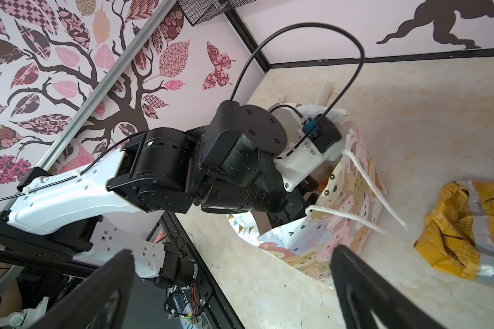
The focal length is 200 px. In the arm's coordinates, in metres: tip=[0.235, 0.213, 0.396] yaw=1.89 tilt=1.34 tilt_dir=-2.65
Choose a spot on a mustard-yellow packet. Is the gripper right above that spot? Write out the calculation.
Mustard-yellow packet: pixel (474, 243)
Where the gripper would land: below the picture
Offset right in the picture ≈ 0.159 m
Offset up in the picture ≈ 0.077 m
Picture right, in the arm's axes = (cos(yaw), sin(yaw)) = (cos(1.89), sin(1.89)) = (-0.314, 0.949)
Picture up, in the arm's axes = (-sin(yaw), cos(yaw)) = (-0.949, -0.314)
Move = offset right * picture right + offset up * picture up = 0.159 * (-0.314, 0.949) + 0.077 * (-0.949, -0.314) = (-0.123, 0.127) m
New position = tip + move = (0.235, 0.213) + (-0.123, 0.127) = (0.112, 0.340) m
Length of the move = sqrt((-0.123)^2 + 0.127^2) = 0.177 m
Lined up (within 0.02 m)? 0.177 >= 0.02, so no
